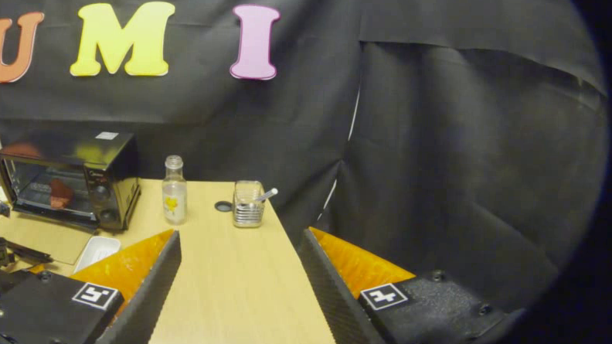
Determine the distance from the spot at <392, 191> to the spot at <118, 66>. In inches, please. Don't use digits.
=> Forty-two inches
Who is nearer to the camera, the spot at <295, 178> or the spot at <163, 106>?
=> The spot at <163, 106>
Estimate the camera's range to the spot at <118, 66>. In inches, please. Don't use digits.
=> Twenty-two inches
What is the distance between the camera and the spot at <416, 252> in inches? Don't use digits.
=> Twenty-nine inches
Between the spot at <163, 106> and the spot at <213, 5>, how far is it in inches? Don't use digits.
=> Seventeen inches
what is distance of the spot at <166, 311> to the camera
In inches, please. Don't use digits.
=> Twelve inches
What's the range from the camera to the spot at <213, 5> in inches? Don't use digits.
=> Twenty-four inches
